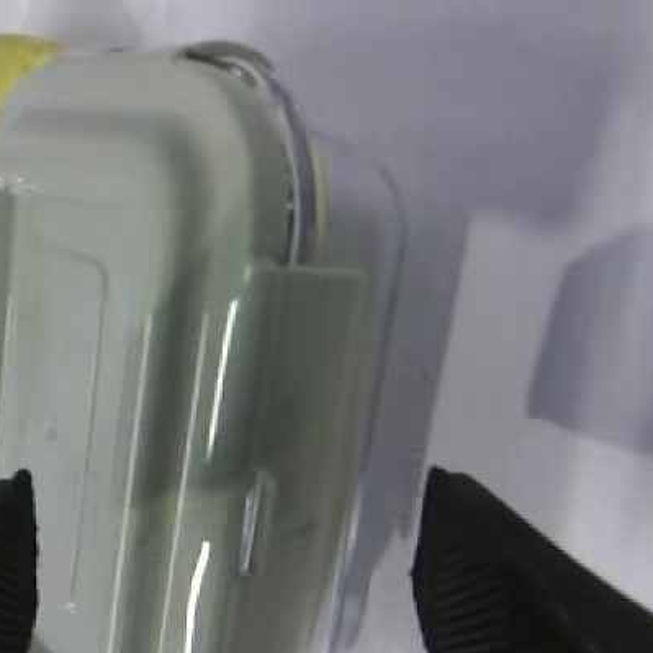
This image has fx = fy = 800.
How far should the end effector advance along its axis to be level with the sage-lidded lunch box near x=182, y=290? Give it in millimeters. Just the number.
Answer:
23
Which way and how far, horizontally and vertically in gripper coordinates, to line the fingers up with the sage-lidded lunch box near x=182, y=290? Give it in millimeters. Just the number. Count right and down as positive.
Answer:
(-6, -30)
